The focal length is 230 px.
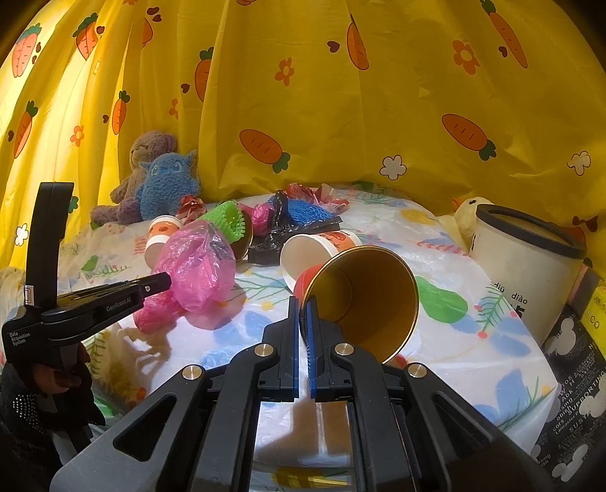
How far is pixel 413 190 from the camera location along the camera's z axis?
0.544m

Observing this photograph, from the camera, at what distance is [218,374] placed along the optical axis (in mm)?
70

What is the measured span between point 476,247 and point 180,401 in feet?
1.229

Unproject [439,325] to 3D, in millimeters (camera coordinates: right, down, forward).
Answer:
(132, 74, 187)

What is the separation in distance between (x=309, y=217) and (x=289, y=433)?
1.099ft

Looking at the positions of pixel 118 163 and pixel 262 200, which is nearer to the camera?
pixel 262 200

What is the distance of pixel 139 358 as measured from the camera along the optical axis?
162 millimetres

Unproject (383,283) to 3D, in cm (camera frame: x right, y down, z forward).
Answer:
(5.2, 2.3, 14.2)

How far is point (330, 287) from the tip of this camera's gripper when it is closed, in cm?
3.9

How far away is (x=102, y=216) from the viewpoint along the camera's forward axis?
51.9 cm

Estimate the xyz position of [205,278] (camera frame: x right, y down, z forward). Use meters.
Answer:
(-0.091, 0.028, 0.207)

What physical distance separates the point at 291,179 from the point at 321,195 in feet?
0.522

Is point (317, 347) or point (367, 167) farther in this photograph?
point (367, 167)

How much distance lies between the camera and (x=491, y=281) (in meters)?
0.230

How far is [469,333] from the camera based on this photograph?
0.553 ft

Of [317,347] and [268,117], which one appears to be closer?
[317,347]

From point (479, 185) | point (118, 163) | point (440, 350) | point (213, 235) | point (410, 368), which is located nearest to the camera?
point (410, 368)

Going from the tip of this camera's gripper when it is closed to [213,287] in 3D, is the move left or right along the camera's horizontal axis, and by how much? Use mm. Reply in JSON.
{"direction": "left", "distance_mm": 82}

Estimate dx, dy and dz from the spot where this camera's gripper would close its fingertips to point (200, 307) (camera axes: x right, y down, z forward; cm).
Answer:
(-9.7, 2.1, 7.5)

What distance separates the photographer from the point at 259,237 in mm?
376

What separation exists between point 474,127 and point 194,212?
697mm

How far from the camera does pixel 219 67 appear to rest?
42.9cm

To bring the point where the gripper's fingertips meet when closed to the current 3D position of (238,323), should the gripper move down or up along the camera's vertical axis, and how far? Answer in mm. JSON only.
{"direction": "down", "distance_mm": 37}

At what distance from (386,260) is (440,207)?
21.87 inches

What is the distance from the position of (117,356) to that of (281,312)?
0.181 metres

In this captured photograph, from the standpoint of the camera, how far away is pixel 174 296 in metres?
0.213

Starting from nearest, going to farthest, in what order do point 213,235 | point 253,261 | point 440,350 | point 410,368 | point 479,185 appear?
point 410,368
point 440,350
point 213,235
point 253,261
point 479,185
